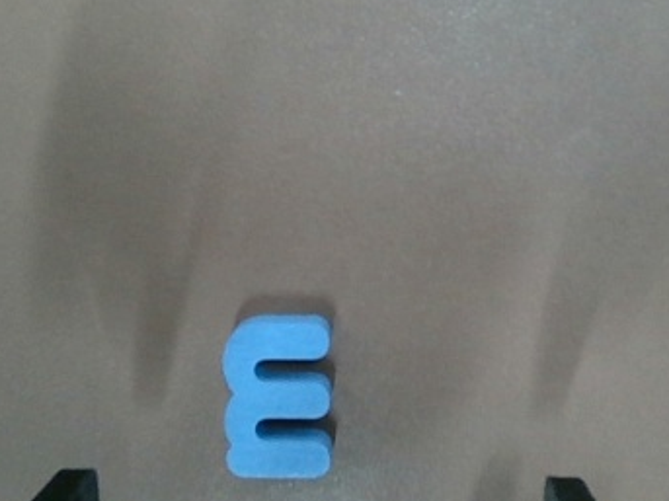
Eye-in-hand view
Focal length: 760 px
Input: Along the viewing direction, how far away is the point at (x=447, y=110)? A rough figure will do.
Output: 17 cm
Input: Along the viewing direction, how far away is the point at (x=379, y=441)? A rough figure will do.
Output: 18 cm
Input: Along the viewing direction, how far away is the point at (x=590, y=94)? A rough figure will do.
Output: 17 cm
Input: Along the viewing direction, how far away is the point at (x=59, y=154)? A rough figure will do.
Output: 18 cm
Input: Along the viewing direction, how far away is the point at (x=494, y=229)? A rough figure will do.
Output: 17 cm
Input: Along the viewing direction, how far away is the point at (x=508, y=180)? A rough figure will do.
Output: 17 cm
